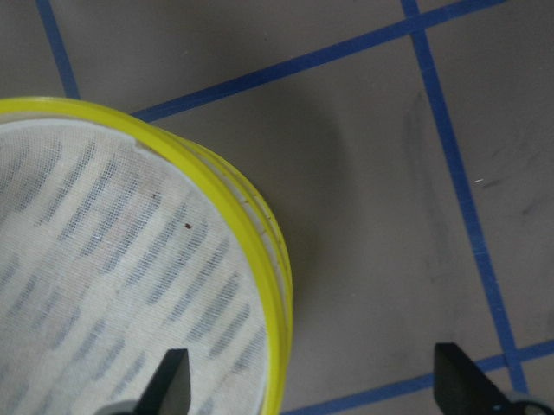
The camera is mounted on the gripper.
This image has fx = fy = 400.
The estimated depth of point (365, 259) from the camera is 278 mm.
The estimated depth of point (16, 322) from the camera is 205 mm.
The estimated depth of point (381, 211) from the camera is 275 mm.
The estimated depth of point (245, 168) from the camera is 280 mm.
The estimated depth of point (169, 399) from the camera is 120 mm.
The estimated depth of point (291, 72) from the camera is 275 mm.
